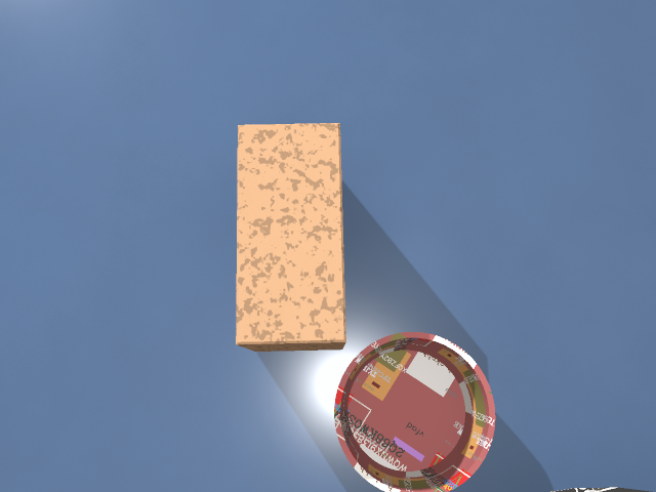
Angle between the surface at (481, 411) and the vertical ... 7 degrees
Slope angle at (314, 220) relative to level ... 0 degrees
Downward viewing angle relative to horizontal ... 78 degrees
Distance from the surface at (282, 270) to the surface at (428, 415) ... 98 millimetres
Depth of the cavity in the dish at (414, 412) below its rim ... 25 millimetres
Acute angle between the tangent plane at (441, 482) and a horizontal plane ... 83 degrees
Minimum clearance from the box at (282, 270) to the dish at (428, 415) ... 6 millimetres
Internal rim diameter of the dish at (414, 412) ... 57 millimetres
